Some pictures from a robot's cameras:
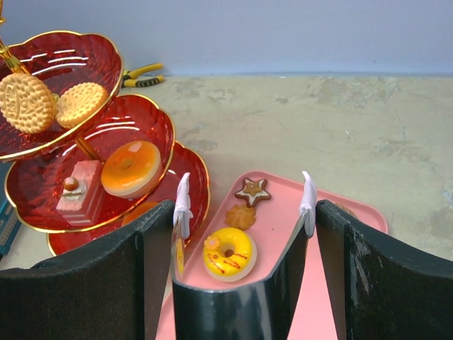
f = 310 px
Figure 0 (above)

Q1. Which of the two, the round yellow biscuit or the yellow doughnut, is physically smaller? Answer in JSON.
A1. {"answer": "round yellow biscuit"}

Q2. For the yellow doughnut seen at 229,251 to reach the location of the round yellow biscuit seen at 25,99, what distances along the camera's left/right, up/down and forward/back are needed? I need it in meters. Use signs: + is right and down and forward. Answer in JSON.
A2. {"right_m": -0.155, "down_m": -0.159, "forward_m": -0.151}

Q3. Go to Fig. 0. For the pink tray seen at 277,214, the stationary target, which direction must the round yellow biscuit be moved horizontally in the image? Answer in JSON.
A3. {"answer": "right"}

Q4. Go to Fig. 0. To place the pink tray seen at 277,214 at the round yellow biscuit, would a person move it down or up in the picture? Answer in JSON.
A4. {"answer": "up"}

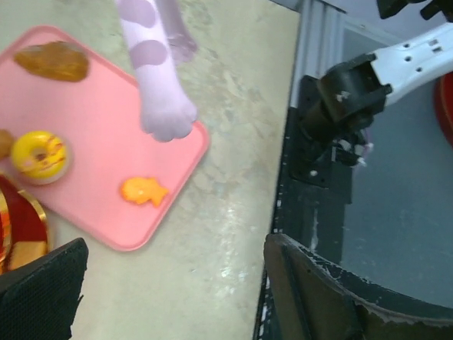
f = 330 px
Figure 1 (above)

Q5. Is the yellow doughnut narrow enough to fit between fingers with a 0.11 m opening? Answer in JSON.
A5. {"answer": true}

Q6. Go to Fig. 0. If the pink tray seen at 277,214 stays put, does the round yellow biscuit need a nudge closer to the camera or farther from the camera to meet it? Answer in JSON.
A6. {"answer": "farther"}

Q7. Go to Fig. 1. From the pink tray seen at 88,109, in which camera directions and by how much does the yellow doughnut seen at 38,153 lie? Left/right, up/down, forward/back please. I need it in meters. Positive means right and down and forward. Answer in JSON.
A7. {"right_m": -0.040, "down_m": 0.068, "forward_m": -0.062}

